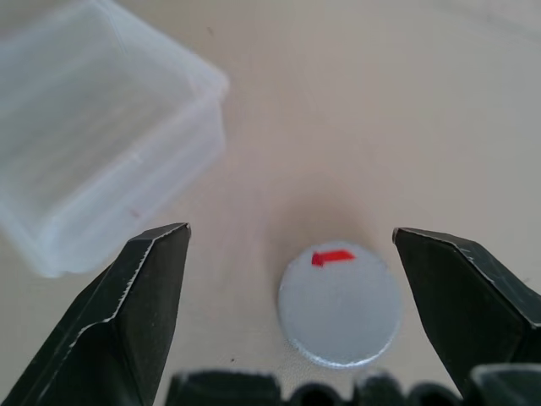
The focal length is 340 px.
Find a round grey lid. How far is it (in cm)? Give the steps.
Location: (339, 296)
Endpoints: (339, 242), (339, 367)
Size in the image = 367 - 242 = 125 px
Actual size ~ 5.8 cm
Distance from the camera = focal length * actual size / size in the image = 340 * 5.8 / 125 = 15.8 cm
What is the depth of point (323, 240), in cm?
18.6
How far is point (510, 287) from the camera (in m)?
0.064
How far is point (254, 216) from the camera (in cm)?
19.9
